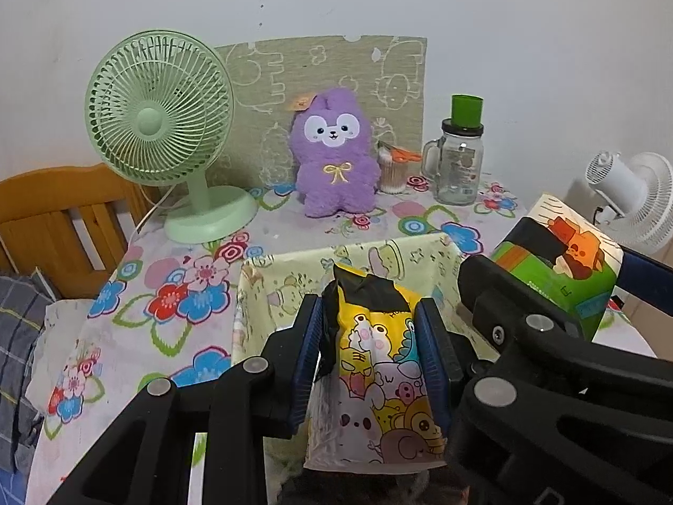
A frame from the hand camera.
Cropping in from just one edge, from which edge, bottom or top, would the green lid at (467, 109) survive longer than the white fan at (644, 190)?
Bottom
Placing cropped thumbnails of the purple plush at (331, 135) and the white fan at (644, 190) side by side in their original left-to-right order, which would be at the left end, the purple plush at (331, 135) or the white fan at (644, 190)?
The purple plush
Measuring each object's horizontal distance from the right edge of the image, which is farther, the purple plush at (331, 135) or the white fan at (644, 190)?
The purple plush
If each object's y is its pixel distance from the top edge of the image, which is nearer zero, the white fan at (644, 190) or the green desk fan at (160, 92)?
The green desk fan
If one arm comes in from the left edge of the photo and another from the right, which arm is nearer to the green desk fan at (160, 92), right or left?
Left
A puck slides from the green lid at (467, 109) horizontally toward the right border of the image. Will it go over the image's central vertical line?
No
